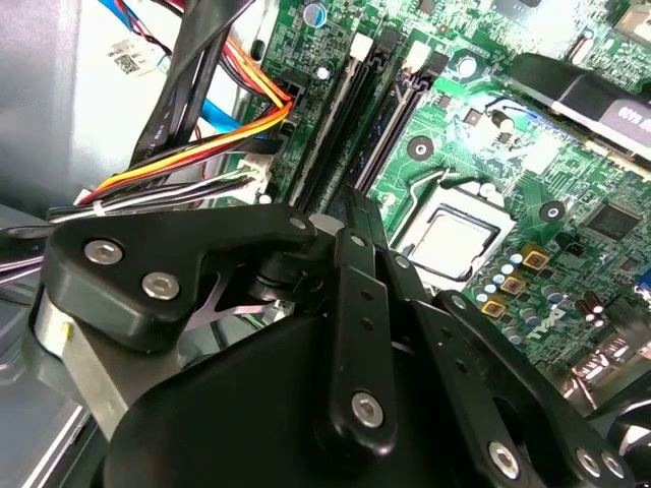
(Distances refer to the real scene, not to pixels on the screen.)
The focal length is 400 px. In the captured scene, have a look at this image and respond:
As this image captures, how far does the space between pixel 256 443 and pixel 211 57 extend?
4.49 inches

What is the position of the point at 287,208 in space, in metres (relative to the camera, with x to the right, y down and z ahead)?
(-0.011, -0.010, 0.120)

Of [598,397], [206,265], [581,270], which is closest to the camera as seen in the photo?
[206,265]

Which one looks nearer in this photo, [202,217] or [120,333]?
[120,333]

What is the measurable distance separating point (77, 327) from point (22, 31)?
0.637ft

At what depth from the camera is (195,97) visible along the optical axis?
13.7 centimetres

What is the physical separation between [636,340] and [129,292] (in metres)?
0.244

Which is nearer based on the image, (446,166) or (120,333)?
(120,333)

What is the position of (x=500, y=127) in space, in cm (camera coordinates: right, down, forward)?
(7.5, -4.8, 16.9)

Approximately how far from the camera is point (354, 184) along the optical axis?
192mm

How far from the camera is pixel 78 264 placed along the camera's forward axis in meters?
0.067

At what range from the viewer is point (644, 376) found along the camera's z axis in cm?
18.5

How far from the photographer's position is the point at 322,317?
0.090 m

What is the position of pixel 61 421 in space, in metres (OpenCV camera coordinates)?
(-0.097, 0.067, 0.148)

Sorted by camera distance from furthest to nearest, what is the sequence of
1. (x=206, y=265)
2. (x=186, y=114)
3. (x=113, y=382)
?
(x=186, y=114) > (x=206, y=265) > (x=113, y=382)

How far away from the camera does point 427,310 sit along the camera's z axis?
100mm

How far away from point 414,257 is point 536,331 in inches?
3.85

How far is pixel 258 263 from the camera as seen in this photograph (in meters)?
0.109

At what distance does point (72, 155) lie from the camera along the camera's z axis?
0.726ft

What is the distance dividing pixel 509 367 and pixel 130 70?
0.488ft

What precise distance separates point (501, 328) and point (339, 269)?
7.26 inches

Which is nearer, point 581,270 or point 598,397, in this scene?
point 581,270

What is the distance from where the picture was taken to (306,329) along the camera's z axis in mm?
84
